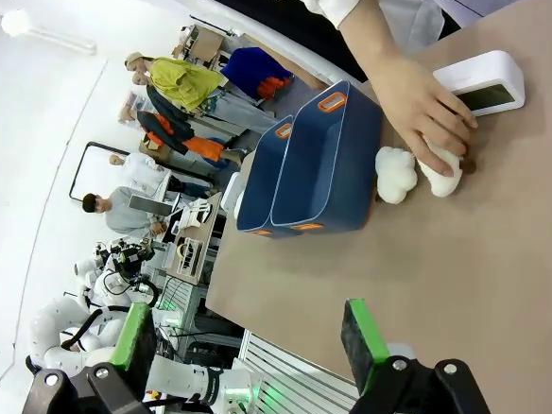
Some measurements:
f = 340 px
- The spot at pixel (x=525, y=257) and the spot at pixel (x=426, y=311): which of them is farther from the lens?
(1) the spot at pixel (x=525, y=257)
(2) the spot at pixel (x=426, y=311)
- 2
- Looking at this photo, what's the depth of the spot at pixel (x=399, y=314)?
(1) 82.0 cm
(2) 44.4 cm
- 2
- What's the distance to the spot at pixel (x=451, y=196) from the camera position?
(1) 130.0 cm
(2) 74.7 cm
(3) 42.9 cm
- 3
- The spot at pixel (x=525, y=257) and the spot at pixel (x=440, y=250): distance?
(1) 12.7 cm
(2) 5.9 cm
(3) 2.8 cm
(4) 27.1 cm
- 1
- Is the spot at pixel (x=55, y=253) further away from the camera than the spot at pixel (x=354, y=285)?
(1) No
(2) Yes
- 2
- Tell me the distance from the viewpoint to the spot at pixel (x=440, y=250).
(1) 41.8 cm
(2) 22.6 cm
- 1
